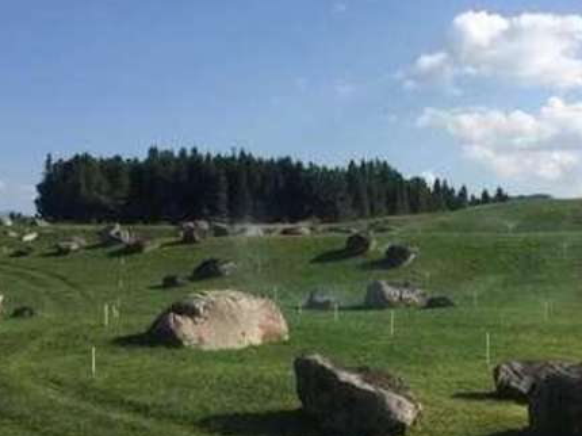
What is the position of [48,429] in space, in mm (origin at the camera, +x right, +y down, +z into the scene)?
(-6094, 5329, 29741)

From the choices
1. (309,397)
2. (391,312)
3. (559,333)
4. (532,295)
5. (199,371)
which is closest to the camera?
(309,397)

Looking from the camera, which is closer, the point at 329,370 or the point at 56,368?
the point at 329,370

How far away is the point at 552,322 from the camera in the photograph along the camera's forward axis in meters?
53.1

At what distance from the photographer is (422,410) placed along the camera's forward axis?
29062 millimetres

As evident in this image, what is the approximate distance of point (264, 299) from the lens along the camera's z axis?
4889cm

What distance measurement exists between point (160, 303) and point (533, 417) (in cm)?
5018

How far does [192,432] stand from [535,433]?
8.48 metres

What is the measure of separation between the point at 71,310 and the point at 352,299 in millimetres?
18682

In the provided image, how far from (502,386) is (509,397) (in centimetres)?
36

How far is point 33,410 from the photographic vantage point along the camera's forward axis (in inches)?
1260

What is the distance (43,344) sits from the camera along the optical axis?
4531cm

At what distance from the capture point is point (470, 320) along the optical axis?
5452 cm

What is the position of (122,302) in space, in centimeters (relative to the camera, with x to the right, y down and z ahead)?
(-1113, 560, 7765)

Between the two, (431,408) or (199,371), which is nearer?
(431,408)

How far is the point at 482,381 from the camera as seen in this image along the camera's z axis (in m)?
34.9

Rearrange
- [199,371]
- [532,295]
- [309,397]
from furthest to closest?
[532,295], [199,371], [309,397]

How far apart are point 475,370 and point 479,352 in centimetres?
485

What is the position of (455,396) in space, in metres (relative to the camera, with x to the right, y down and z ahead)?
(4.57, 4.95, 31.96)

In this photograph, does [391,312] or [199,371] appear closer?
[199,371]

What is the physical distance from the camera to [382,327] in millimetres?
52909

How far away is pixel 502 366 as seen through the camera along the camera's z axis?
32.4m

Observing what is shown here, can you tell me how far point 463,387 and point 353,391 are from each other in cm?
712
